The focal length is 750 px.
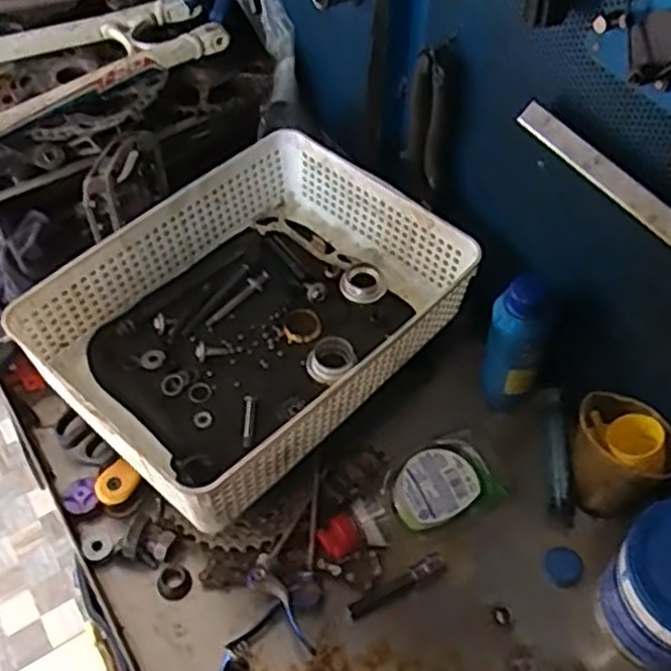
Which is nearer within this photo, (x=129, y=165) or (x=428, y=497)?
(x=428, y=497)

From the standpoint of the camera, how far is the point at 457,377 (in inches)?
28.33

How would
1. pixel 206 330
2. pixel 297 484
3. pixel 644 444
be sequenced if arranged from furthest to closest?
pixel 206 330
pixel 297 484
pixel 644 444

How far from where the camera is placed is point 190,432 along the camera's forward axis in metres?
0.611

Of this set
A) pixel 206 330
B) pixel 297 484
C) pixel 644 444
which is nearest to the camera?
pixel 644 444

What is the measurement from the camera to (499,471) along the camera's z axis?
24.72 inches

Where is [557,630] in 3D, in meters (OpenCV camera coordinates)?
(0.169, 0.224, 0.568)

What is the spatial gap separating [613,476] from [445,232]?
245 mm

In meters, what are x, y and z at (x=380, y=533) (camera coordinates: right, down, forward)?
(0.036, 0.158, 0.596)

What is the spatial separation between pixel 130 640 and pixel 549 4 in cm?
53.1

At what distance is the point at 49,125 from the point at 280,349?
0.325 m

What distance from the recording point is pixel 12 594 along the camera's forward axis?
4.600 feet

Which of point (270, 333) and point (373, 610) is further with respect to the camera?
point (270, 333)

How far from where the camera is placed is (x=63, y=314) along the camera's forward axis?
0.644 m

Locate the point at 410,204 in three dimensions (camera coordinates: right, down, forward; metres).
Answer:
(0.067, -0.117, 0.670)

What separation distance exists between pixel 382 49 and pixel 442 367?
29.3cm

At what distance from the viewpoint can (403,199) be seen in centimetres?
67.5

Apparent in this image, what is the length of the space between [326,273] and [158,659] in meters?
0.358

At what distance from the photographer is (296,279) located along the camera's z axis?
69.4 cm

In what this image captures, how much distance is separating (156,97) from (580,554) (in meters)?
0.590

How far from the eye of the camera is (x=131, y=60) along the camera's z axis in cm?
75.5

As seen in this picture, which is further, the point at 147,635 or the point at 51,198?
the point at 51,198

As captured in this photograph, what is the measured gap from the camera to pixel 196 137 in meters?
0.798
